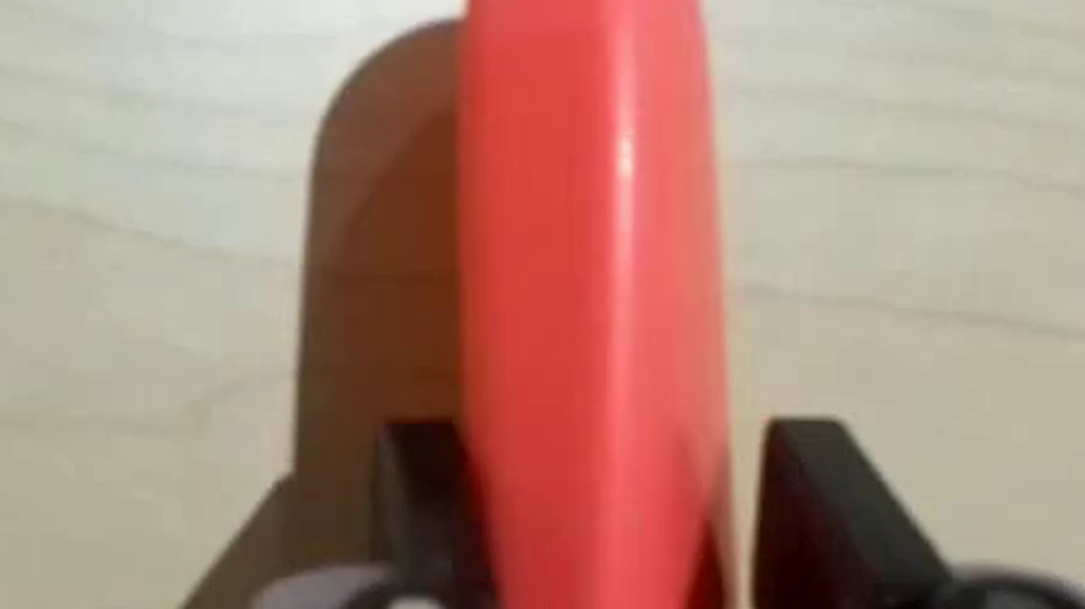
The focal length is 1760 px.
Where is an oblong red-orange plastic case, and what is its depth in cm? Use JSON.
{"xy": [593, 273], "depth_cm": 16.0}
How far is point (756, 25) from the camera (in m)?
0.20
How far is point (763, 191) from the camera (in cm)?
19.9
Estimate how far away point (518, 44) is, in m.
0.17
